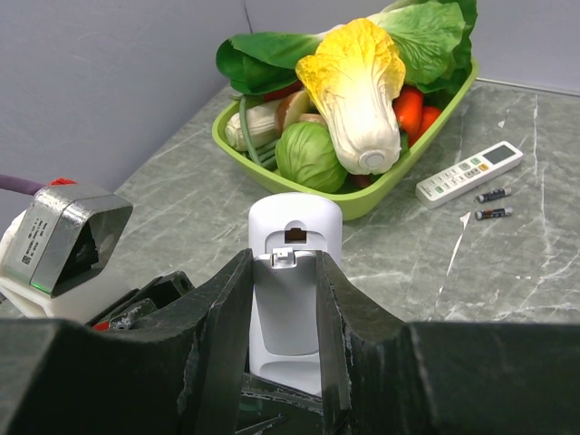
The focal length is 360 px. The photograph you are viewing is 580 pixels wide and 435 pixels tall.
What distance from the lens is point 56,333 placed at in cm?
3.4

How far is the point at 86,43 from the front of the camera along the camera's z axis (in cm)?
50.9

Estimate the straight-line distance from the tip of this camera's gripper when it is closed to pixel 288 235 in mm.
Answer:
21

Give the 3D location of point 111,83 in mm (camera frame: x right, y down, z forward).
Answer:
(-294, -208, 558)

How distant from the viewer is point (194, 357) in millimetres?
66

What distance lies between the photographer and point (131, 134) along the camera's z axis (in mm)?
616

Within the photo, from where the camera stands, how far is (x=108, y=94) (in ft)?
1.833

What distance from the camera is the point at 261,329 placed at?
168 millimetres

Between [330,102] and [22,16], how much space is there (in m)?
0.397

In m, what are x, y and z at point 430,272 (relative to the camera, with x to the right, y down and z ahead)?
(0.154, 0.066, 0.411)

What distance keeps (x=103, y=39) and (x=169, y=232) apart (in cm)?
30.7

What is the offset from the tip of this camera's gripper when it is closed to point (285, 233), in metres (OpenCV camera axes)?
(0.000, -0.010, 0.018)

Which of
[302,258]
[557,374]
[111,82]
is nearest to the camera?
[557,374]

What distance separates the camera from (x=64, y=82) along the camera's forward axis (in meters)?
0.501

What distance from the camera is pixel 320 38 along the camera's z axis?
55.0 cm

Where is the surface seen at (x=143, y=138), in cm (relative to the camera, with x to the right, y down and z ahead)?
(-27.6, -13.9, 63.8)

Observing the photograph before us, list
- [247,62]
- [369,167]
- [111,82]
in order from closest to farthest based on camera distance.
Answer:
[369,167] < [247,62] < [111,82]

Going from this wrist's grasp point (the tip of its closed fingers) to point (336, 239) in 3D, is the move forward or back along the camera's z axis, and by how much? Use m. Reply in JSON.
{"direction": "forward", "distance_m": 0.025}

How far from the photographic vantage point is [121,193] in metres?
0.577

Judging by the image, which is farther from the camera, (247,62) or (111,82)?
(111,82)

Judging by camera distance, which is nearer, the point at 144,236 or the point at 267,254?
the point at 267,254

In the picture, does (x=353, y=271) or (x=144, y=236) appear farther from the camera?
(x=144, y=236)

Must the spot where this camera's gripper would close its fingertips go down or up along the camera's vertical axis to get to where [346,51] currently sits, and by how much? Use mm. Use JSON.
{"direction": "up", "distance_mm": 217}

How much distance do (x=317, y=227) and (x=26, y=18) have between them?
1.674 feet

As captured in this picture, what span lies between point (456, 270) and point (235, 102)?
1.268ft

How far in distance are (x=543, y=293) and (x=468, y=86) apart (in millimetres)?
278

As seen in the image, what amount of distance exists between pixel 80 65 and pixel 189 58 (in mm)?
211
